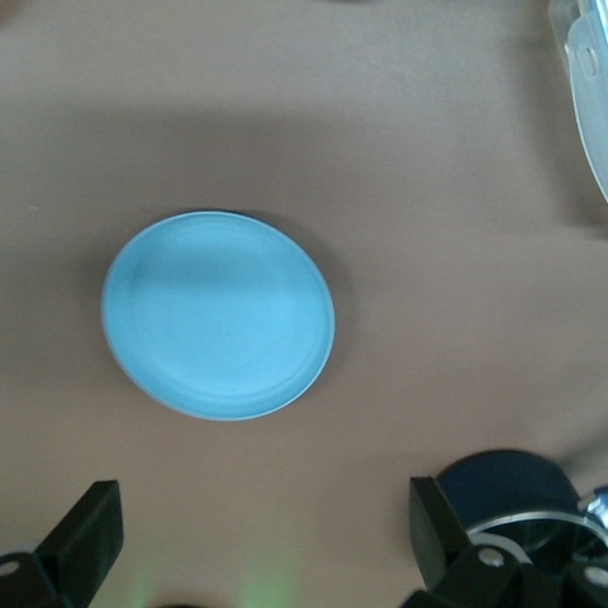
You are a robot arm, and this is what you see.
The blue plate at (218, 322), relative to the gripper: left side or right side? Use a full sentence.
Relative to the gripper, the blue plate at (218, 322) is on the left.
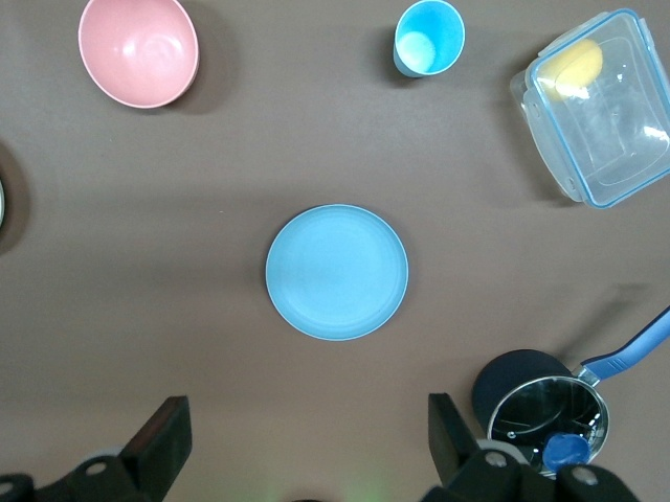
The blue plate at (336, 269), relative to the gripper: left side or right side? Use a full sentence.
Relative to the gripper, the blue plate at (336, 269) is on the right.
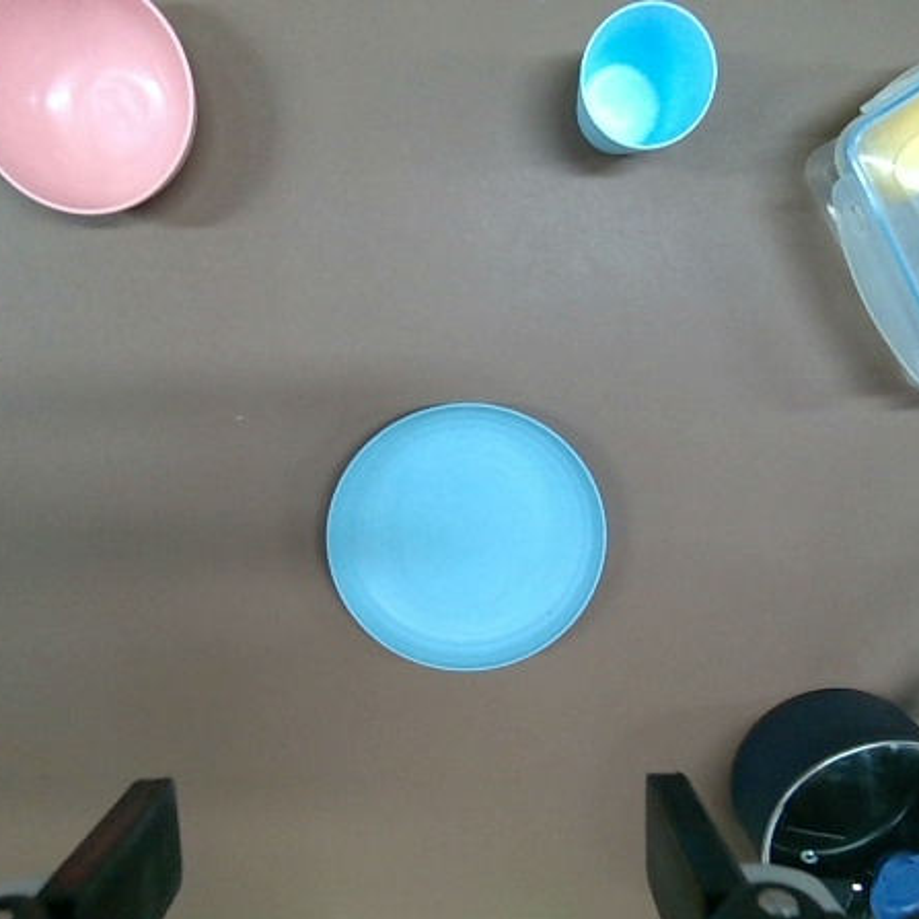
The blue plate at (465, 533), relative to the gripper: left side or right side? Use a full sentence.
Relative to the gripper, the blue plate at (465, 533) is on the right.
